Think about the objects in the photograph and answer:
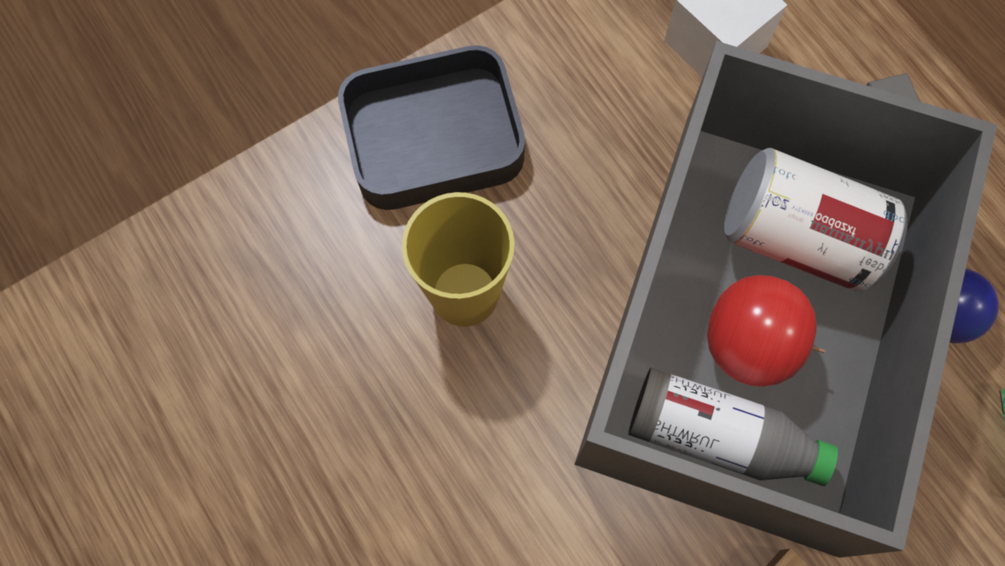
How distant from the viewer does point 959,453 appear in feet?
2.375

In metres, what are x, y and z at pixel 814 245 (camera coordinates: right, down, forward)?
(0.220, -0.027, 0.690)

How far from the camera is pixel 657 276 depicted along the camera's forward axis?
2.505 ft

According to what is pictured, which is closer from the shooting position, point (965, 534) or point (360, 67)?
point (965, 534)

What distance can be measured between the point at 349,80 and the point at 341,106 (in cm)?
2.4

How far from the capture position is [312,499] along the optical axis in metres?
0.716

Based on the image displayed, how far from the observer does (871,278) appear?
0.698 meters

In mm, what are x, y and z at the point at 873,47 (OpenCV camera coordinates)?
(314, -200, 828)

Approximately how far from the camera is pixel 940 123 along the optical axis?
67.9 centimetres

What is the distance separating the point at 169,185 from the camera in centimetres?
153.5

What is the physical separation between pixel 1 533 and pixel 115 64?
107.6cm

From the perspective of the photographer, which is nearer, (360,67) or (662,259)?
(662,259)

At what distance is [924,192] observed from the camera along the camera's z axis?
0.762m

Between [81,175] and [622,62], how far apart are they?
104.8 cm

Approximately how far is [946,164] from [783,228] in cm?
14.6

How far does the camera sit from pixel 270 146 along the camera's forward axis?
0.802 m

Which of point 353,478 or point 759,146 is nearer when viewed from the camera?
point 353,478
